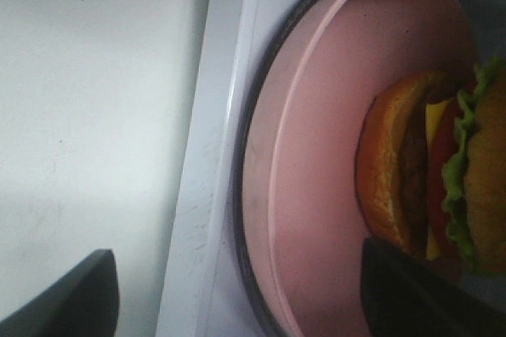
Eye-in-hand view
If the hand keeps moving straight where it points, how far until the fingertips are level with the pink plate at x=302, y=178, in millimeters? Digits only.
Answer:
110
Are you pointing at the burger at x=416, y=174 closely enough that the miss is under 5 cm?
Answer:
Nope
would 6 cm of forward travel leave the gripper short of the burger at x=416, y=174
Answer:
Yep
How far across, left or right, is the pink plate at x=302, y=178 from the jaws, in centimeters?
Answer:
3.9 right
